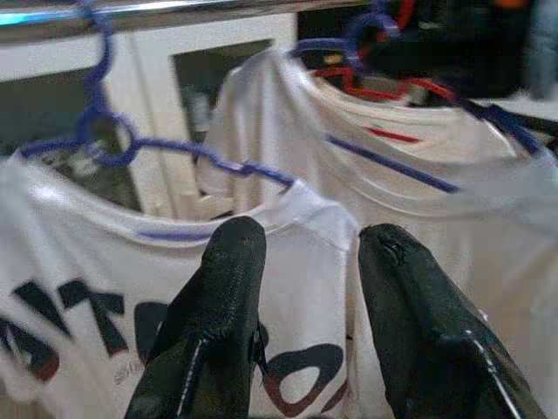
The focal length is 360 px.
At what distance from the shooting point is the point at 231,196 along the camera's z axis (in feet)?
1.543

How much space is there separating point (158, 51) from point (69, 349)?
0.443 m

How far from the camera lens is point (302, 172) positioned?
1.388 ft

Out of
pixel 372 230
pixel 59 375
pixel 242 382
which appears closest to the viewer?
pixel 242 382

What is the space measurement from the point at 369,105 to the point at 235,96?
0.531 ft

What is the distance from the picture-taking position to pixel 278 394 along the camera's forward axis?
32.1 centimetres

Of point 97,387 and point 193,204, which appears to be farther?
point 193,204

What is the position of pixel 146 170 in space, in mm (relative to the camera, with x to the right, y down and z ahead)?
(-246, -70, 641)

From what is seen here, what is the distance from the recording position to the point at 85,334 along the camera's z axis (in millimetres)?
297

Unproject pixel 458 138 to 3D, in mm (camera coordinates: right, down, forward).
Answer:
(171, -69, 343)

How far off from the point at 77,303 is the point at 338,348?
0.703ft

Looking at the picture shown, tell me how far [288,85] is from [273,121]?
43mm

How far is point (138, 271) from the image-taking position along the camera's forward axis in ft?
0.856

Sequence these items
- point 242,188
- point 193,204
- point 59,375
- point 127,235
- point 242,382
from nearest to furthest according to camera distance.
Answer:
1. point 242,382
2. point 127,235
3. point 59,375
4. point 242,188
5. point 193,204

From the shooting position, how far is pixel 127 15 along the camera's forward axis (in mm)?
250

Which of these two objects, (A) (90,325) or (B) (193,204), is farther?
(B) (193,204)

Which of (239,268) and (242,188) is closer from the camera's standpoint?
(239,268)

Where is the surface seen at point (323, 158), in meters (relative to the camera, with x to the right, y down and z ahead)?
(0.048, -0.059, 0.411)

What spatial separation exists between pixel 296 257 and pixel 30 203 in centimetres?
18.3

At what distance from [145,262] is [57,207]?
0.067 meters

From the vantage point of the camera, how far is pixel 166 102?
0.596 meters

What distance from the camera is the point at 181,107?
2.035ft

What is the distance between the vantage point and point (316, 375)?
0.310m
